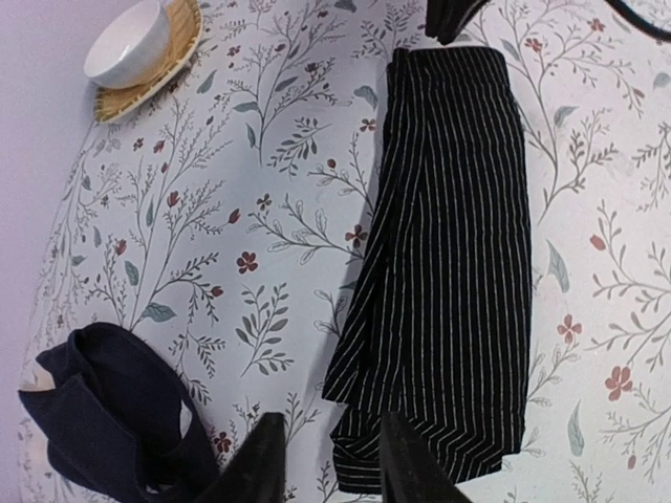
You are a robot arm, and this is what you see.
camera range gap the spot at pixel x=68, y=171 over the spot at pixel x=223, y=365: 150mm
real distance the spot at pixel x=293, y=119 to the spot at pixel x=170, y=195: 127mm
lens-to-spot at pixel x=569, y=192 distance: 185mm
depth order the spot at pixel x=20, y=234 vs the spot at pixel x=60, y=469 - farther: the spot at pixel x=20, y=234
